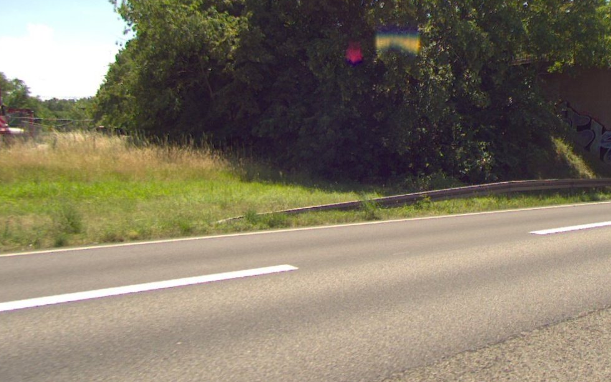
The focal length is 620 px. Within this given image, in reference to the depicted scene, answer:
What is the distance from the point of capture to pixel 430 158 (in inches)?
991

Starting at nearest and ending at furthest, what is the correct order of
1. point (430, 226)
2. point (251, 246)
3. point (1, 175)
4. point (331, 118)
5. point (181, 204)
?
1. point (251, 246)
2. point (430, 226)
3. point (181, 204)
4. point (1, 175)
5. point (331, 118)

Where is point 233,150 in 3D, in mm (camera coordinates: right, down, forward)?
(-3218, -1779, 28273)

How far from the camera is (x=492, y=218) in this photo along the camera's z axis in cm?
1422

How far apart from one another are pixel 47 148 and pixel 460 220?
15086 mm

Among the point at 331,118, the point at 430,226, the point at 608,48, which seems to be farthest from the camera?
the point at 608,48

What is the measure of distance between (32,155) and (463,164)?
15800mm

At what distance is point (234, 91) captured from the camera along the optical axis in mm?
27017

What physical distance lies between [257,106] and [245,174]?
6298 mm

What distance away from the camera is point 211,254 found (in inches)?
368

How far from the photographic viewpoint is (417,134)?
24.2m

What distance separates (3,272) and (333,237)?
5.20 meters

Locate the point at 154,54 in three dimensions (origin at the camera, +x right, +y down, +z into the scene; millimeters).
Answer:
(-6905, -6090, 28854)

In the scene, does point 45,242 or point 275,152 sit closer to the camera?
point 45,242

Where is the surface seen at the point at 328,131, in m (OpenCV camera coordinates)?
(0.89, -2.13, 22.76)

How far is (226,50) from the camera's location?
25.4 metres

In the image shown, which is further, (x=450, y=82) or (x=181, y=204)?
(x=450, y=82)

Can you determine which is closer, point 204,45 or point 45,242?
point 45,242

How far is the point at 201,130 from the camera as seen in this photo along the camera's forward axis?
28738mm

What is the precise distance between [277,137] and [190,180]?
24.4 ft

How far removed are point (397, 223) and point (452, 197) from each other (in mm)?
4985

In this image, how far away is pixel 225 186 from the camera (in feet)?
63.2

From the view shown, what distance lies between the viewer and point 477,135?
86.5ft
